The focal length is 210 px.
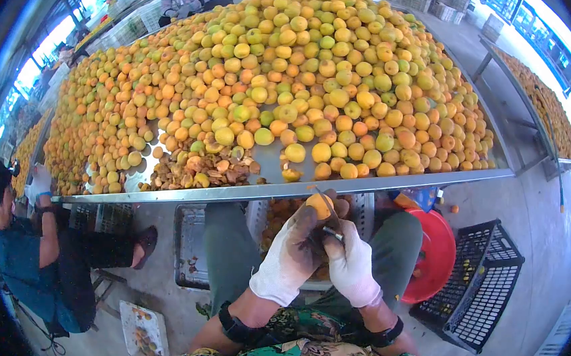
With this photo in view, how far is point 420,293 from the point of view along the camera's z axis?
614mm

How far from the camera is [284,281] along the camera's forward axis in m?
0.242

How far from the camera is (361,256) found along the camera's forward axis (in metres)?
0.257

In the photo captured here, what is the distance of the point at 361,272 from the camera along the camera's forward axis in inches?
9.86

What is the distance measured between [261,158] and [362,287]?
1.193 ft

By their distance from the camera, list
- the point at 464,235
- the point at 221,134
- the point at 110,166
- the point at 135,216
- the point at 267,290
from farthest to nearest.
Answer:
the point at 135,216, the point at 464,235, the point at 110,166, the point at 221,134, the point at 267,290

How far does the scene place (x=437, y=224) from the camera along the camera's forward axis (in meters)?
0.702

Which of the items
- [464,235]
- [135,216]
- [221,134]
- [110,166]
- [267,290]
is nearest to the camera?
[267,290]

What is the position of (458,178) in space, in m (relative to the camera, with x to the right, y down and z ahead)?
(0.430, -0.002, 0.382)

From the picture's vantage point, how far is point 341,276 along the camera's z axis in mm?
248

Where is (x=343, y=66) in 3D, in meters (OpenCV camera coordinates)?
(0.146, -0.289, 0.460)

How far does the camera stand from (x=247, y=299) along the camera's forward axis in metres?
0.251

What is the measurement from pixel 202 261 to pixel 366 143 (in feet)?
2.614

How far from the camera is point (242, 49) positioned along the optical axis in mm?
462

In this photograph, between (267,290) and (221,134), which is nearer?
(267,290)

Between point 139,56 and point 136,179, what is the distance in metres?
0.492

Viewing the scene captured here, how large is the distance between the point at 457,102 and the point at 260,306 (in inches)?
27.38

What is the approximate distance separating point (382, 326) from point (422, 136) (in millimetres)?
437

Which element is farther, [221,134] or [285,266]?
[221,134]

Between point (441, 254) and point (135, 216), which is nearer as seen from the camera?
point (441, 254)

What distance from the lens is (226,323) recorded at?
23.3 cm

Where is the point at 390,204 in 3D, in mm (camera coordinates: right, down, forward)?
(461, 116, 817)

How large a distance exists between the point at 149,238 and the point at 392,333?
100.5cm
